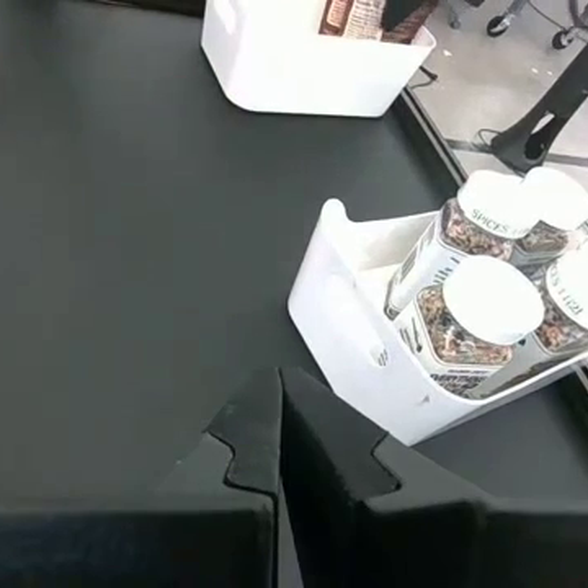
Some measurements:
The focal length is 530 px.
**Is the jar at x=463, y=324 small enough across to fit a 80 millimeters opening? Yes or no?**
Yes

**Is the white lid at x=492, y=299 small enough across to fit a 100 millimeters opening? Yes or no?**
Yes

